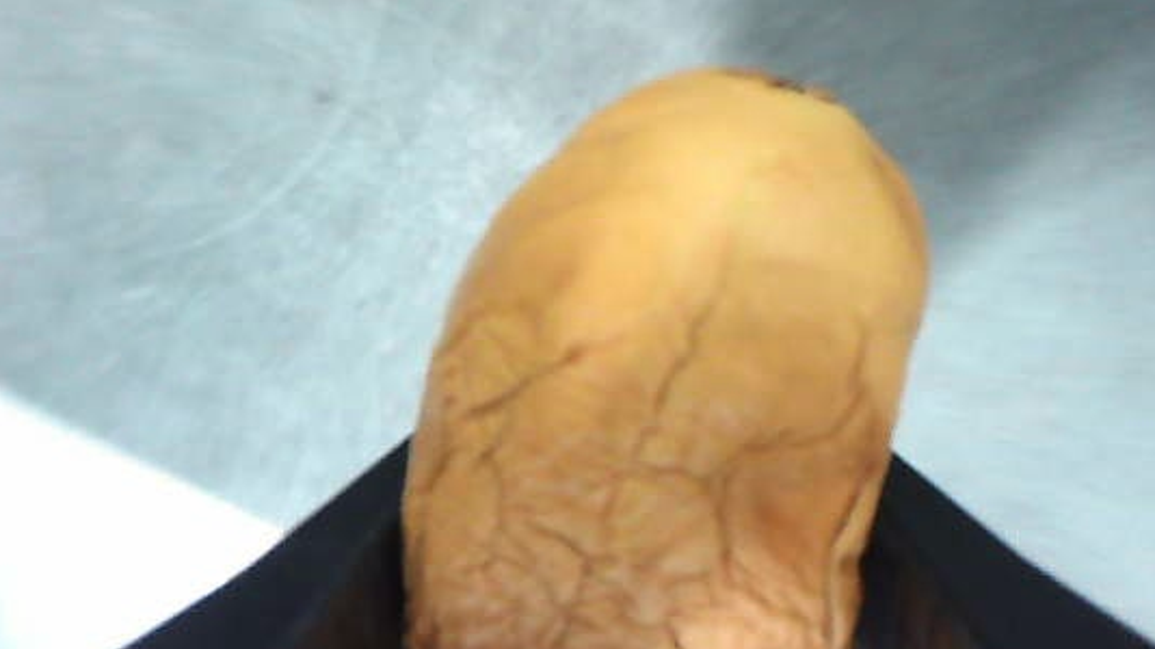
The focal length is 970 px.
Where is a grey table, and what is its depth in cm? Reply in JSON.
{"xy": [241, 24], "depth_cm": 18.8}
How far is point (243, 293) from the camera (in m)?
0.209
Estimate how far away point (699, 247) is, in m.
0.085
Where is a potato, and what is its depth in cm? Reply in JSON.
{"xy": [671, 416], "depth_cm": 8.5}
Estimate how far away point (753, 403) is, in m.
0.086
